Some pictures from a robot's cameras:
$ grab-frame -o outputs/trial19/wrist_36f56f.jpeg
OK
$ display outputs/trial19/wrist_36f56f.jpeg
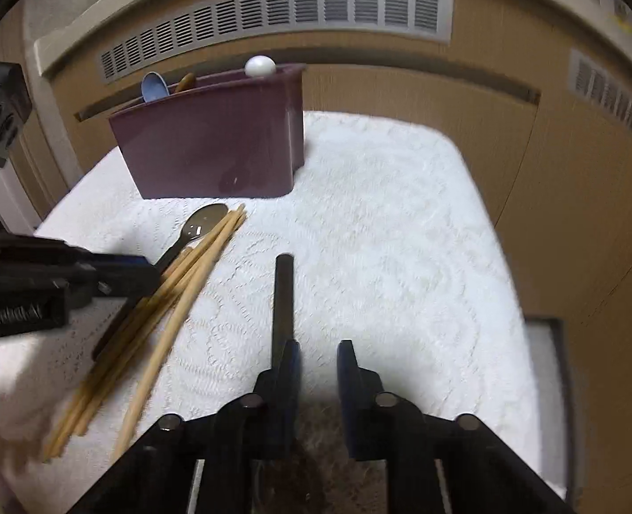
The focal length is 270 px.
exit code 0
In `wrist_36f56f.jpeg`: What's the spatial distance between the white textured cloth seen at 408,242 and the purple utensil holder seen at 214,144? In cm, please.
Roughly 16.8 centimetres
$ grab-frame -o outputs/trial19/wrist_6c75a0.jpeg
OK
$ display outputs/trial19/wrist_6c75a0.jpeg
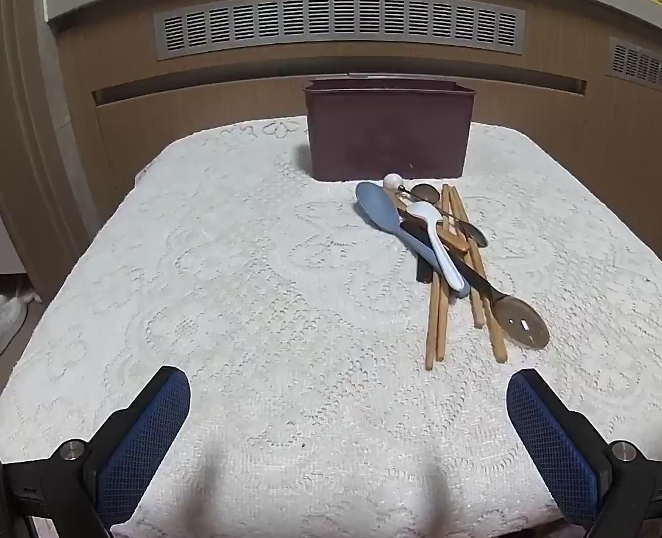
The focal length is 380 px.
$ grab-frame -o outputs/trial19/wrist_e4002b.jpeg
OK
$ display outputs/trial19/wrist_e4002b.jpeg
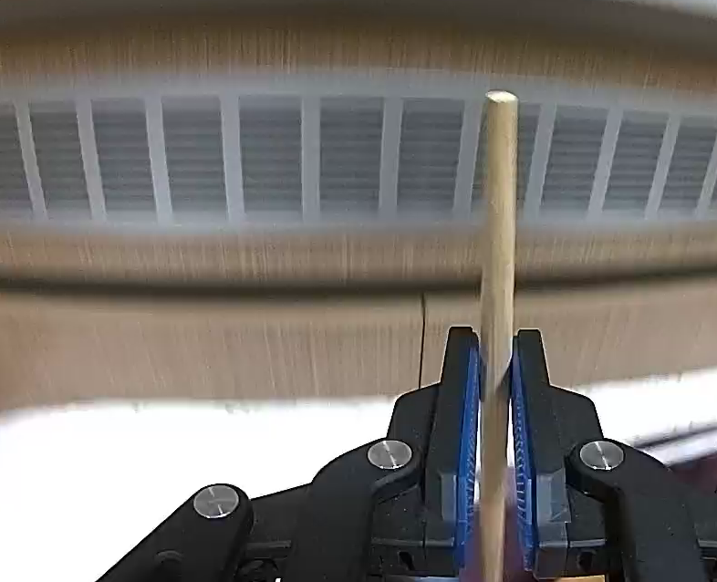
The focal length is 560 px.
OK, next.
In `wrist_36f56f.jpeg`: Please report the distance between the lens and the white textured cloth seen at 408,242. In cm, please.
Roughly 18.9 centimetres
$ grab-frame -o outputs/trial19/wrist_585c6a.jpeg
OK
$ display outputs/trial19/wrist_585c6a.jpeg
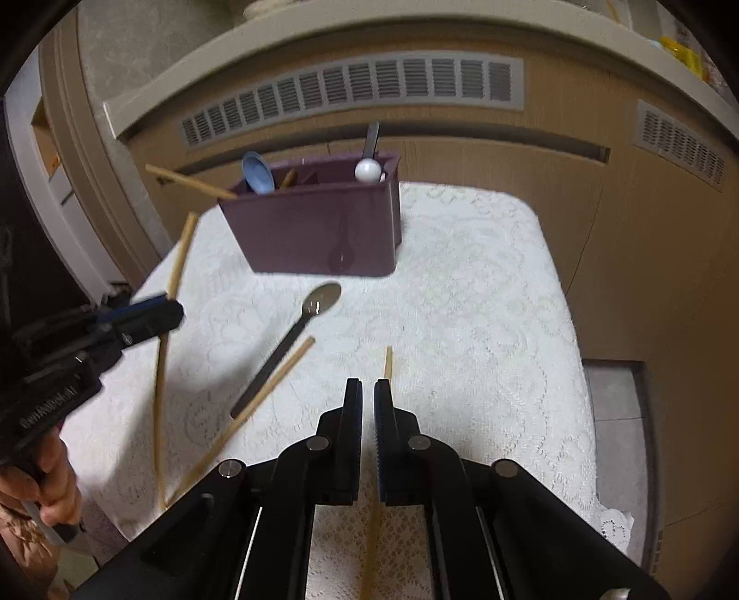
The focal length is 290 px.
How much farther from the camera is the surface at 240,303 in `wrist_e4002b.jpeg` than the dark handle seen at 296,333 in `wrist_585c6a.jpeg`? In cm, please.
6.3 centimetres
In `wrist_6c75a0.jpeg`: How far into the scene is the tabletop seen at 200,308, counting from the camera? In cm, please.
Roughly 26.2 centimetres
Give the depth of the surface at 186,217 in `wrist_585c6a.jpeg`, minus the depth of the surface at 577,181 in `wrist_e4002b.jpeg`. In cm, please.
27.9 centimetres
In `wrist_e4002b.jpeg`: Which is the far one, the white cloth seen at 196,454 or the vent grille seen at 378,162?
The white cloth
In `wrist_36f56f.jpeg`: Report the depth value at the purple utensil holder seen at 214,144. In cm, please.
Roughly 19.7 centimetres
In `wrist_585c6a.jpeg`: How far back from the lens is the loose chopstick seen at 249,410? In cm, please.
Roughly 20.8 centimetres
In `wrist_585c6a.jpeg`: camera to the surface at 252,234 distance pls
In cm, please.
Roughly 27.9 centimetres
